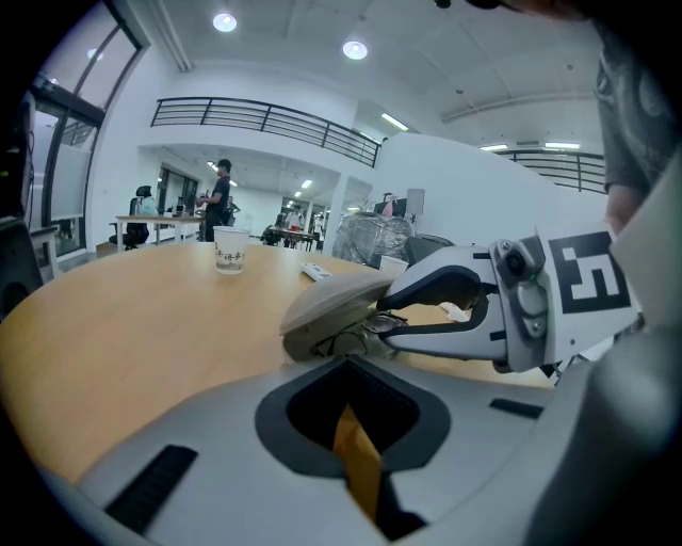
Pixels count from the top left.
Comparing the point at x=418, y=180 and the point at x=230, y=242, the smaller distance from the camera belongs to the point at x=230, y=242.
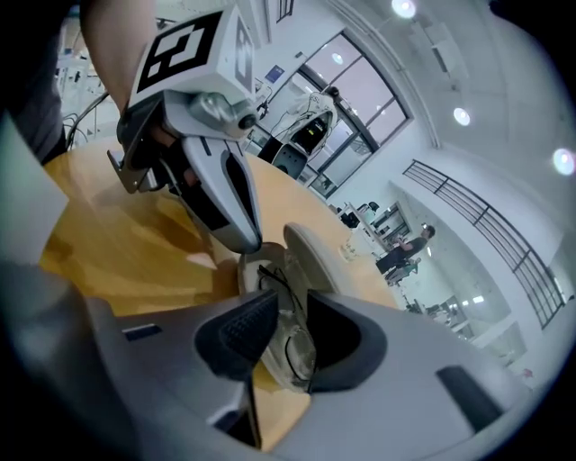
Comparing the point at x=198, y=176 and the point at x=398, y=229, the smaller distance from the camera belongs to the point at x=198, y=176.
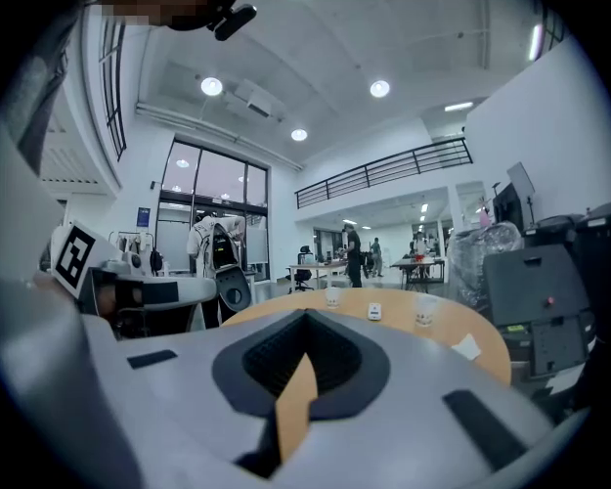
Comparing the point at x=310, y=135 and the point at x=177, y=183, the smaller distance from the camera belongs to the point at x=177, y=183.
